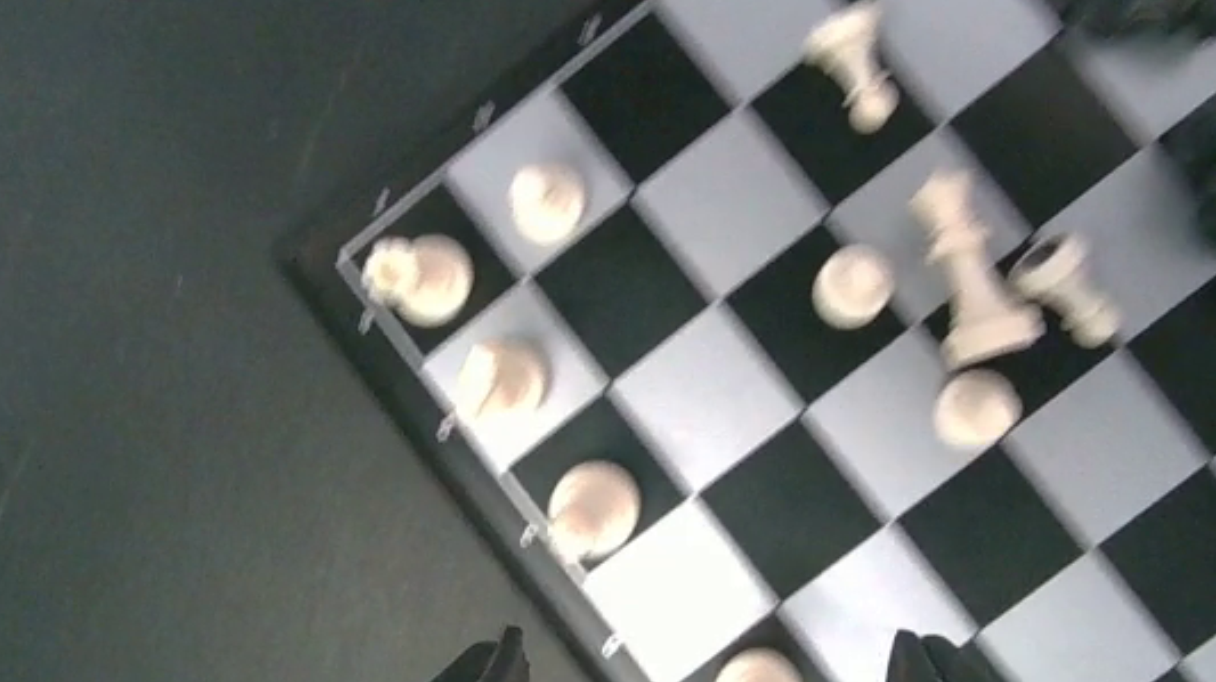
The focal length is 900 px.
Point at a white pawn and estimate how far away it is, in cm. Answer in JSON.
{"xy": [842, 42], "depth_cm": 18.8}
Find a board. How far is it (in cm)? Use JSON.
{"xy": [1178, 559], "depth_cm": 19.5}
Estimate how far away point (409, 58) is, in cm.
22.4
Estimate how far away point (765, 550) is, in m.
0.20
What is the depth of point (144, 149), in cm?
23.0
